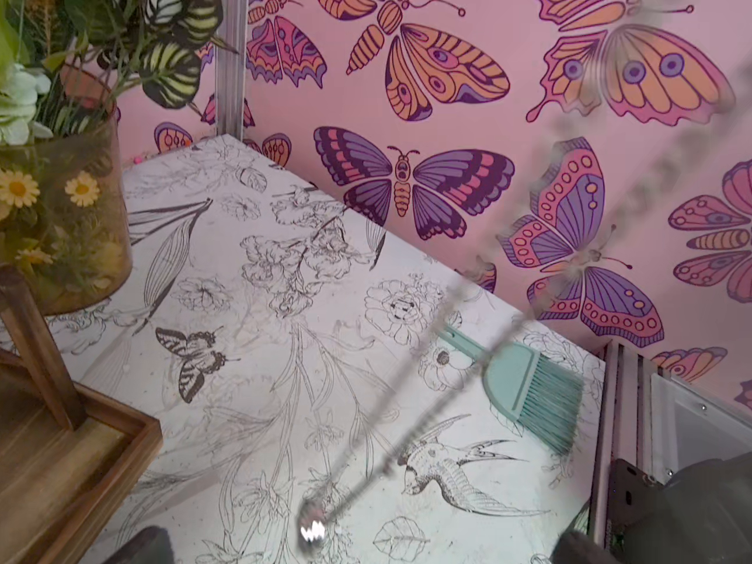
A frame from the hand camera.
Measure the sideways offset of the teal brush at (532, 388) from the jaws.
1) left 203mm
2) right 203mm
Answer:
2
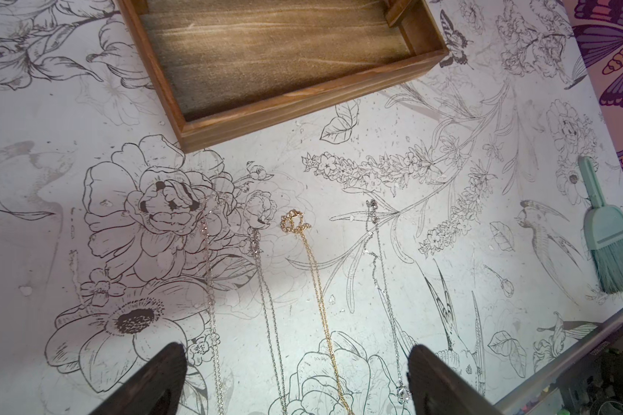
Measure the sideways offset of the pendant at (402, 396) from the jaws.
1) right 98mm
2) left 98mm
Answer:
1
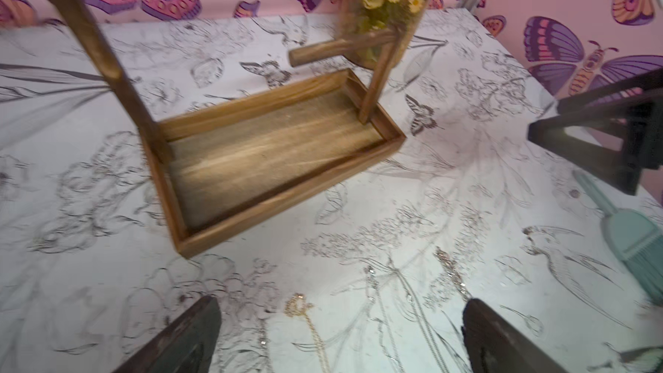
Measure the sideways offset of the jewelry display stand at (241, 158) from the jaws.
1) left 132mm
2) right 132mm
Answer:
1
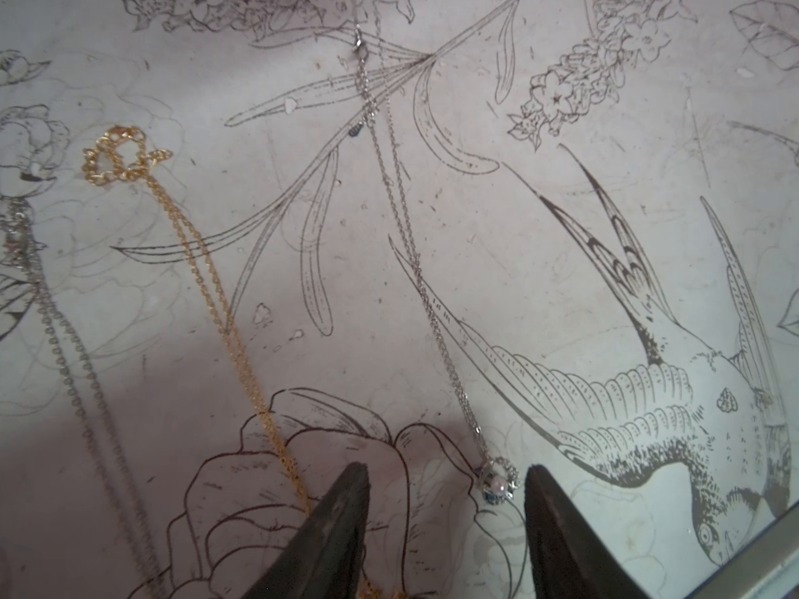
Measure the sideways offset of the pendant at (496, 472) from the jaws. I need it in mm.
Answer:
Right 17mm
